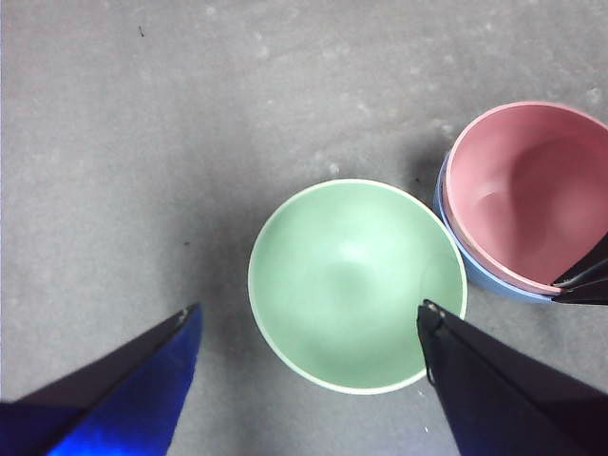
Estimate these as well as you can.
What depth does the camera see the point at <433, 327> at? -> 12 cm.
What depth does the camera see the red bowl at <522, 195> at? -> 39 cm.
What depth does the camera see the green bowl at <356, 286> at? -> 36 cm.
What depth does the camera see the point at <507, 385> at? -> 8 cm.
